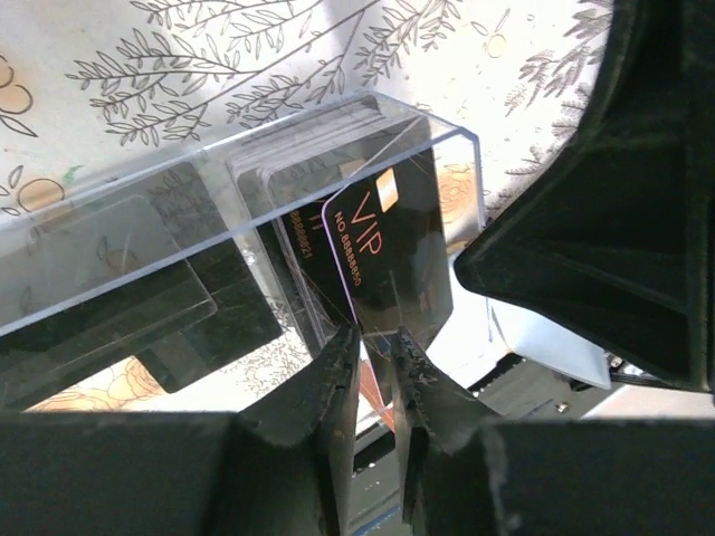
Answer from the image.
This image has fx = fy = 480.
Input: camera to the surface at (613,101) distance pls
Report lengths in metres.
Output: The surface at (613,101) sits about 0.084m away.
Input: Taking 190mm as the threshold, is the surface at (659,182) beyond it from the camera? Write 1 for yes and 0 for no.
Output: 0
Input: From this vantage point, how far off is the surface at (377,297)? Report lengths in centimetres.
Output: Roughly 14.8cm from the viewpoint.
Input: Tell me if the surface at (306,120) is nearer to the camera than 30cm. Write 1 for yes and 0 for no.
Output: 1
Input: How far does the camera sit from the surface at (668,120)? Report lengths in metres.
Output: Depth: 0.081m.
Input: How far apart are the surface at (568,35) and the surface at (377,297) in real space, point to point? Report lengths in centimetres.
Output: 15.0cm
